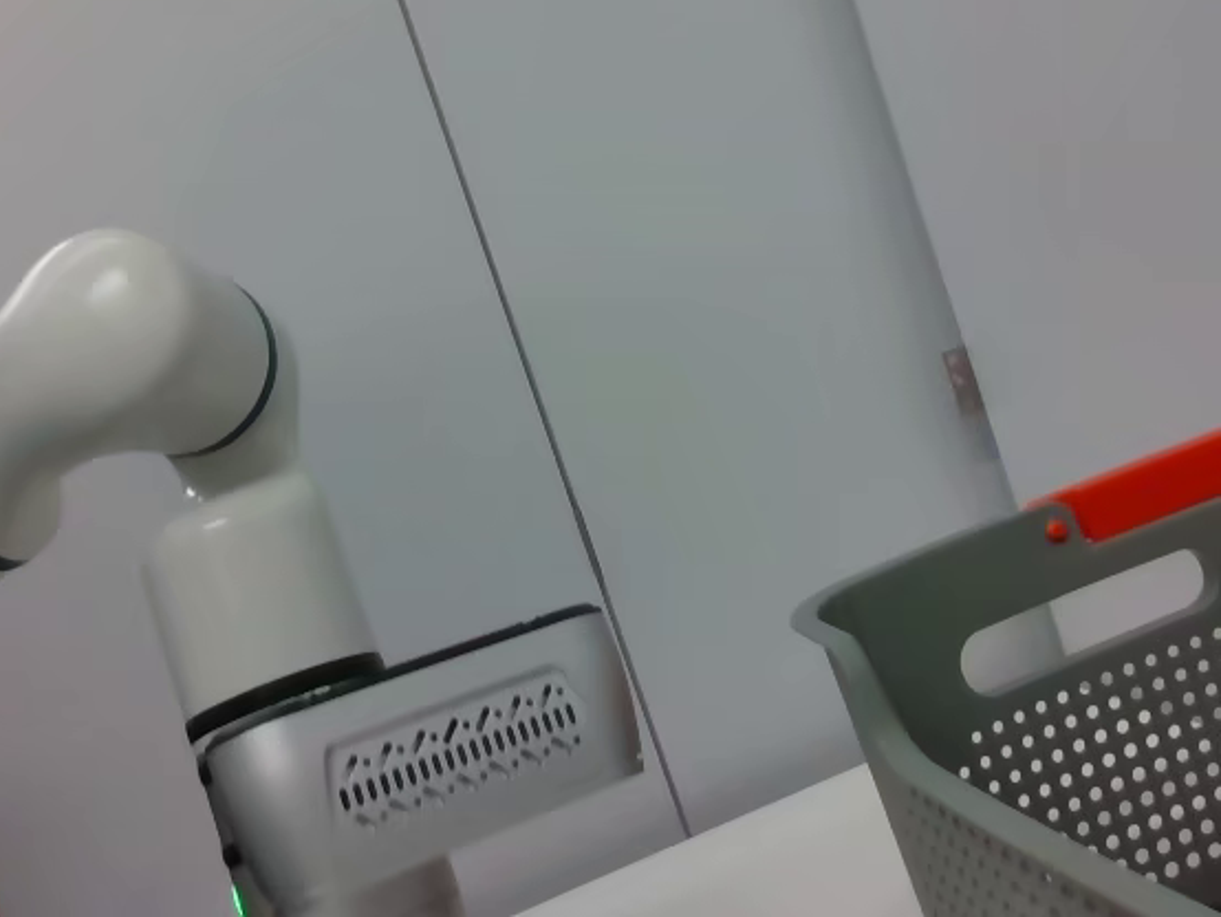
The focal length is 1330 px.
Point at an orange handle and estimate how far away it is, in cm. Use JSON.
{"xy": [1180, 477], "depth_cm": 53.7}
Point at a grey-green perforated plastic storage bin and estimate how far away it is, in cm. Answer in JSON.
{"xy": [1056, 794], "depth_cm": 52.2}
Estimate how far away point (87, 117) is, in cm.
76.8
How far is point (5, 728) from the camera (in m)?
0.781
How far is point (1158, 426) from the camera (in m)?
0.723
